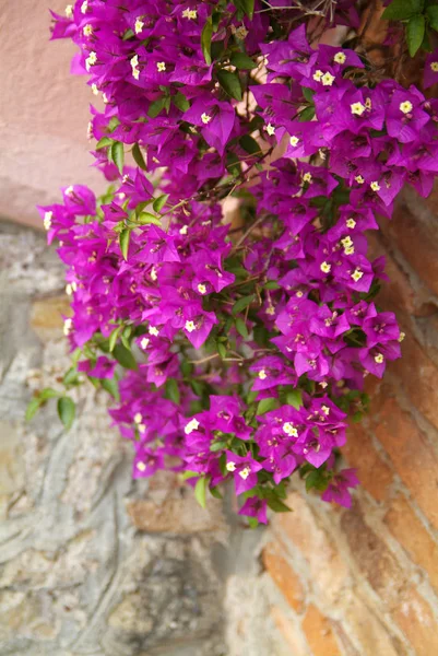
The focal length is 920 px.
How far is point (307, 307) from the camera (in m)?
1.14
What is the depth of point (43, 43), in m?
1.34
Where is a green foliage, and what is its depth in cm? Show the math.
Pixel: (206, 41)
Edge pixels: (206, 62), (210, 16)
Size in pixels = sqrt((210 - 206)^2 + (62 - 16)^2) = 46 px
True size ≈ 5.0 cm
Depth = focal length * true size / size in pixels = 920 * 5.0 / 46 = 100.0 cm
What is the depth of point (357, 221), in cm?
112.1
